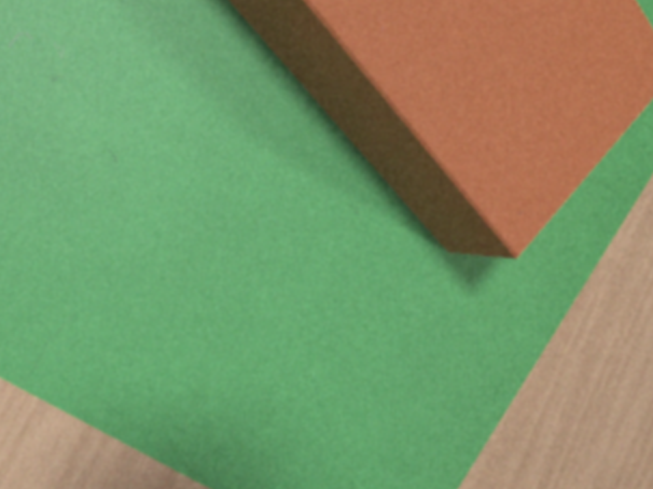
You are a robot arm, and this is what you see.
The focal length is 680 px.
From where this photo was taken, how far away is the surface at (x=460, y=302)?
~22.3 centimetres
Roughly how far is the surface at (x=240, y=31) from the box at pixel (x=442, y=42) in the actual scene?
~5.8 centimetres
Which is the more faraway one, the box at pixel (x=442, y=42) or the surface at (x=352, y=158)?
The surface at (x=352, y=158)
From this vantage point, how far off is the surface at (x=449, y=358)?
~22.3 centimetres
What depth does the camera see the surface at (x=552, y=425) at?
~23.9 centimetres
